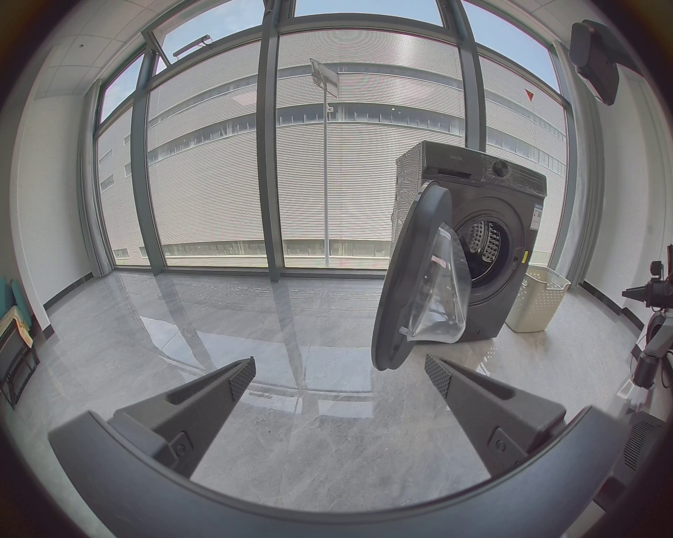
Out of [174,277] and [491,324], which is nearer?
[491,324]

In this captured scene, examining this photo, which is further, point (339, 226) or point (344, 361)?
point (339, 226)

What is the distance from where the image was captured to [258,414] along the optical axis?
49.8 cm

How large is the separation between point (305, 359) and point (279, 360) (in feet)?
0.382

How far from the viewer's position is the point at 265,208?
1164mm

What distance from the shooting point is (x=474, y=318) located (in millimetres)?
693

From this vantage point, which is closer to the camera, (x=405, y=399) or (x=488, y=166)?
(x=488, y=166)

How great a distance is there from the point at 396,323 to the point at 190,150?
187.8cm

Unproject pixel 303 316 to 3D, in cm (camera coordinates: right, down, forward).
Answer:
(-18.2, 27.4, 101.7)

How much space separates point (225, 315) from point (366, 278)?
104.3cm

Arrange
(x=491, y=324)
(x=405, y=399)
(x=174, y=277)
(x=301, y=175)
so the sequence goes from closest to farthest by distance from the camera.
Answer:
1. (x=405, y=399)
2. (x=491, y=324)
3. (x=301, y=175)
4. (x=174, y=277)

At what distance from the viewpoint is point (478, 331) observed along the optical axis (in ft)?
2.376

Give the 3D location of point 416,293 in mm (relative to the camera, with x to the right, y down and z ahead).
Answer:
(131, 41, 279)

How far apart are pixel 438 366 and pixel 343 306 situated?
1041 mm

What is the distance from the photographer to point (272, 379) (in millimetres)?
635

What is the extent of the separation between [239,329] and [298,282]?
58.9 centimetres

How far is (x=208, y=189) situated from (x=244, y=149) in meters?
0.470

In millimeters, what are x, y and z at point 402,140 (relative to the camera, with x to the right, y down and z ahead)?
(465, -889, 1055)

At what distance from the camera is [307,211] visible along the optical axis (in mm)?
1319

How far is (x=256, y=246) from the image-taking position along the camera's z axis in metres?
1.435

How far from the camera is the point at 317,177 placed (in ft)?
3.968

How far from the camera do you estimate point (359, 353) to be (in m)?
0.768

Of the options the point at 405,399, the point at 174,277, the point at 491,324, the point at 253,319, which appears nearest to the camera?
the point at 405,399
